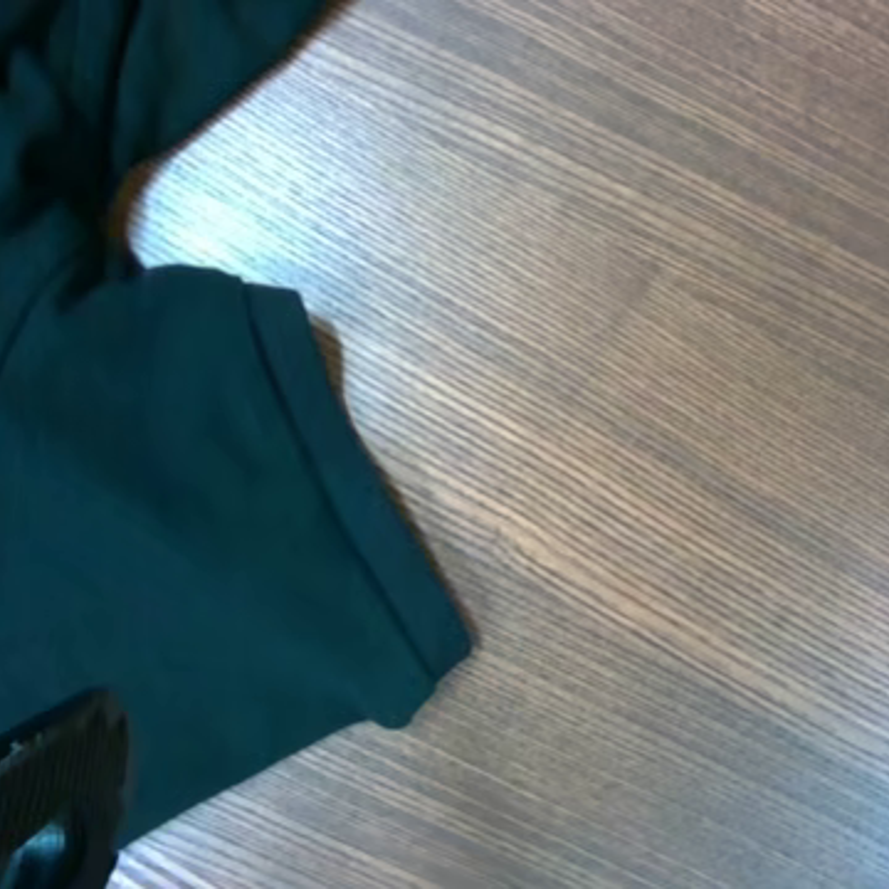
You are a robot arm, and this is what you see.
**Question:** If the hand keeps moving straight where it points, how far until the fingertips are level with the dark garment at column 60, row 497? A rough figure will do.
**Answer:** around 12 centimeters

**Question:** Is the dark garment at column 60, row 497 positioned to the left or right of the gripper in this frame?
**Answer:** left

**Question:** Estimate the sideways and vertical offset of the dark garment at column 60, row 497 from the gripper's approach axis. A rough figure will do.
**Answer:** left by 12 centimeters and down by 3 centimeters

